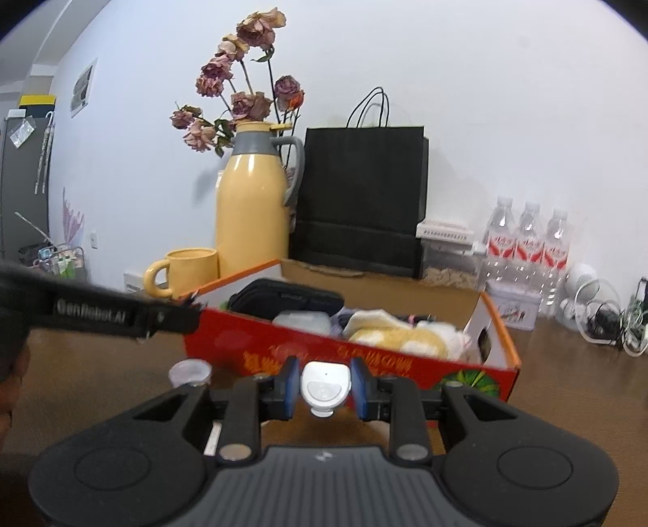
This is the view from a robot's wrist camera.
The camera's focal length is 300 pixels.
closer one (point (451,125), the white gadget at (326,384)): The white gadget at (326,384)
direct distance point (537,83)–the white gadget at (326,384): 74 cm
farther from viewpoint point (154,407) vs point (537,83): Point (537,83)
point (116,255) depth from viewpoint: 116 cm
range to point (574,241): 47 cm
camera range gap point (529,174) over point (402,426): 42 cm
real distance point (529,174) to point (574,241): 17 cm
